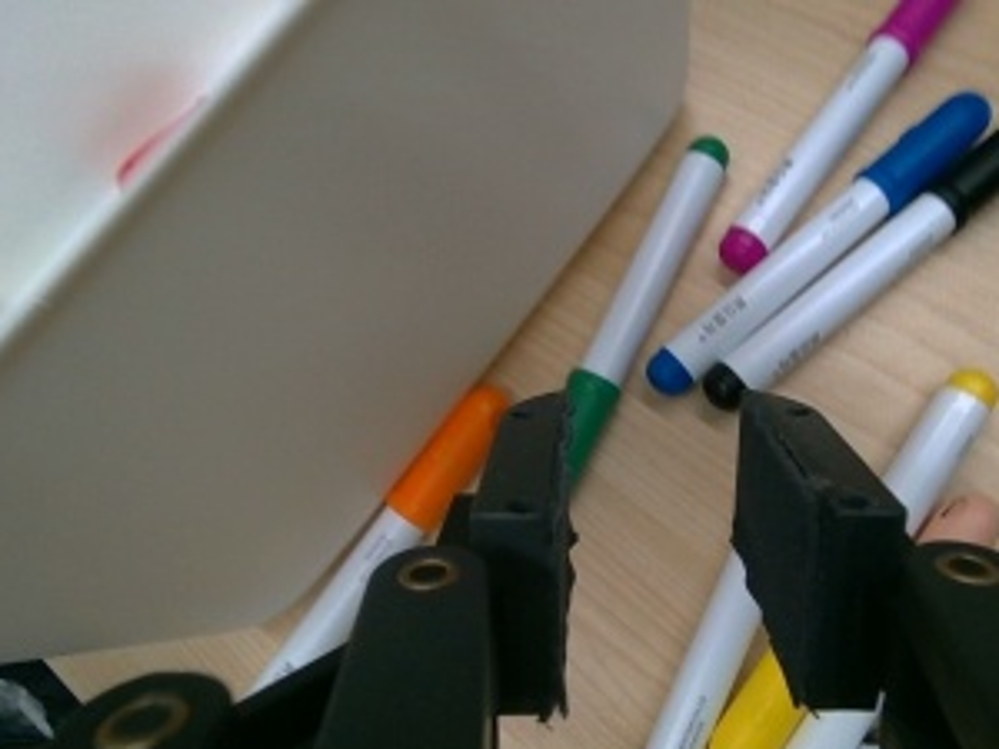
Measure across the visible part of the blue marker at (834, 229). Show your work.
Actual size ≈ 13.5 cm
Opposite edges: (654, 385), (984, 100)
Size in the image = √((984 - 654)² + (385 - 100)²) = 436 px
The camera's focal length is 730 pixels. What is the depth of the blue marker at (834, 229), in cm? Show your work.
Depth = focal length × actual size / size in the image = 730 × 13.5 / 436 = 22.6 cm
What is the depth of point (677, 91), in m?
0.228
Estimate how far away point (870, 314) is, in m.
0.225
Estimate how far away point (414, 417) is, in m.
0.203
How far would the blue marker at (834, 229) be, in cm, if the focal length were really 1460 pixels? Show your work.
Depth = focal length × actual size / size in the image = 1460 × 13.5 / 436 = 45.2 cm
